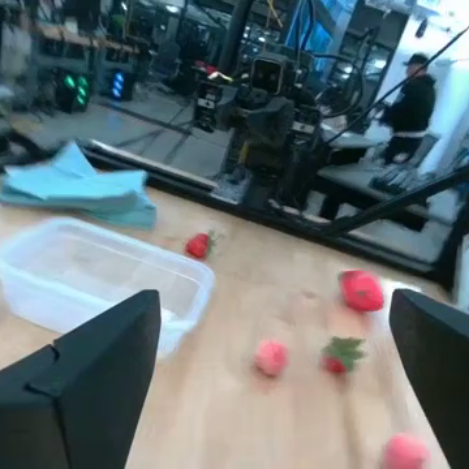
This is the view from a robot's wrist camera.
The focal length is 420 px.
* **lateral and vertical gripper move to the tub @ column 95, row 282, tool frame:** 0.160 meters to the left; 0.133 meters down.
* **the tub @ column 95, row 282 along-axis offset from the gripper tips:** 0.291 meters.
